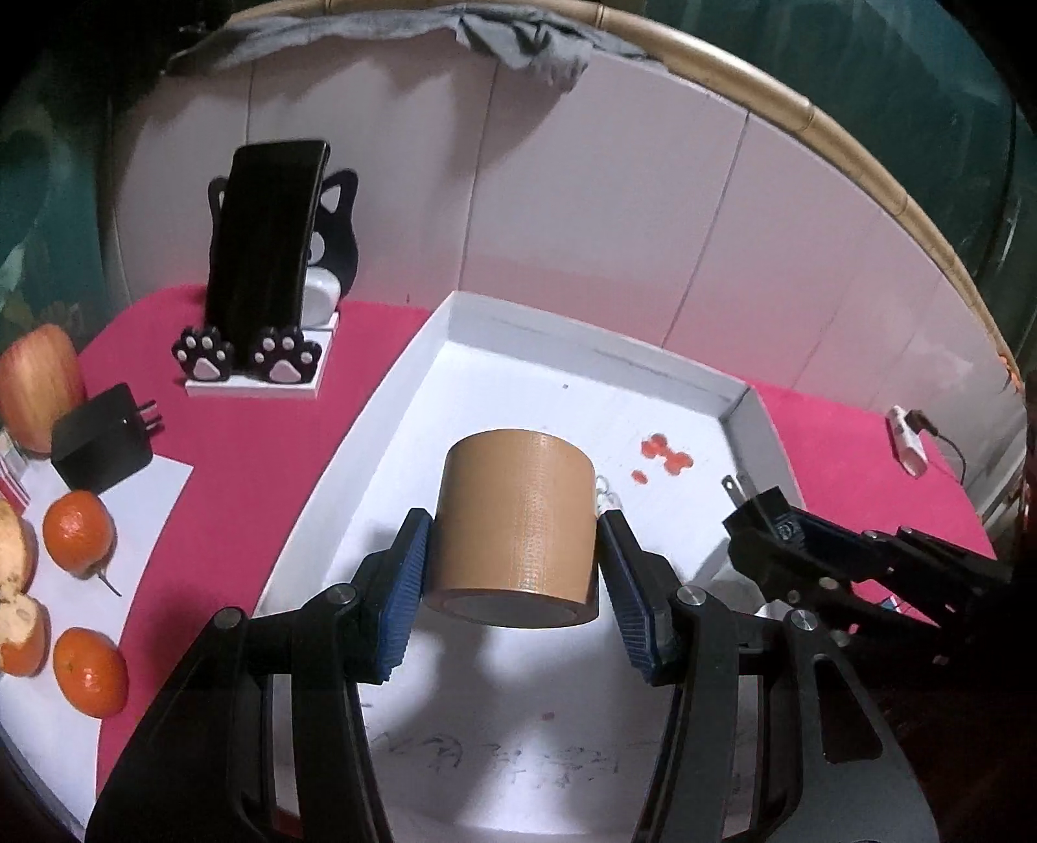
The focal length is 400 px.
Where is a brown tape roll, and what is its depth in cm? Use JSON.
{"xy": [512, 534], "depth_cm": 9.4}
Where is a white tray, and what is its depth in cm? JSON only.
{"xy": [498, 736], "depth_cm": 12.5}
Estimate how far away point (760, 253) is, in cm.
29.1
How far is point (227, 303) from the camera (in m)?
0.204
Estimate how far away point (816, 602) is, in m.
0.091
